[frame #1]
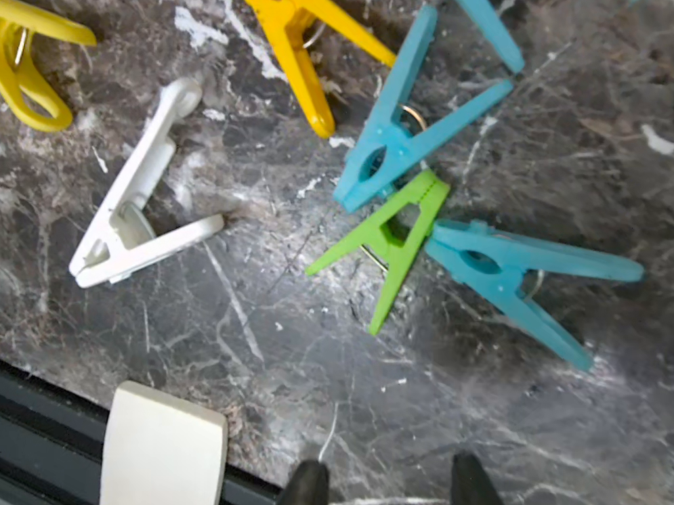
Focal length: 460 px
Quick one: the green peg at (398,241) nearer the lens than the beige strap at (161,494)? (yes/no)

yes

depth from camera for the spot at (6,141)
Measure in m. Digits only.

0.184

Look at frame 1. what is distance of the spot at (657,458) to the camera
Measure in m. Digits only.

0.129

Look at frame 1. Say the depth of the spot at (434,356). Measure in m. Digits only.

0.146

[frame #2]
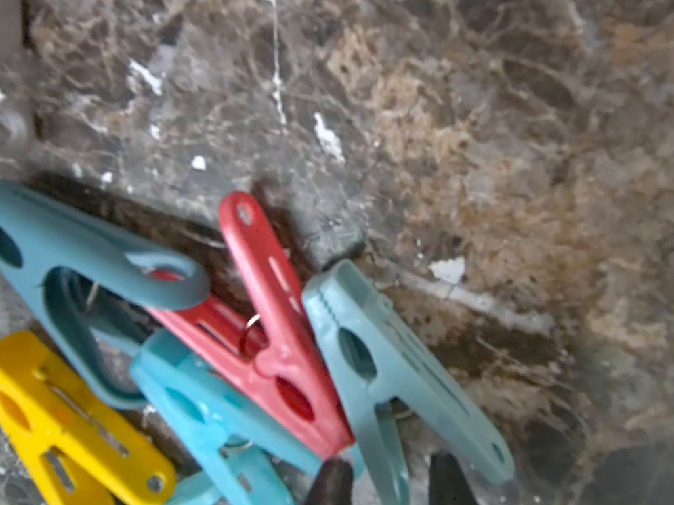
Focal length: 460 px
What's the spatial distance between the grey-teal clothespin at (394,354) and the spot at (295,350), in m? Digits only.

0.021

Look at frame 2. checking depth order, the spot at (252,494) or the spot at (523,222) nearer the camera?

spot at (523,222)

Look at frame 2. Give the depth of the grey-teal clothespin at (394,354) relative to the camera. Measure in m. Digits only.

0.091

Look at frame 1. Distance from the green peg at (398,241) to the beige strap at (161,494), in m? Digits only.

0.135

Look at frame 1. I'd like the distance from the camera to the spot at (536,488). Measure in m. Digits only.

0.144

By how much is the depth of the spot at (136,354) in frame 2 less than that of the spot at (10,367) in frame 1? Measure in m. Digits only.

0.094

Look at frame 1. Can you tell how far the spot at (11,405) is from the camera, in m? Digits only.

0.216

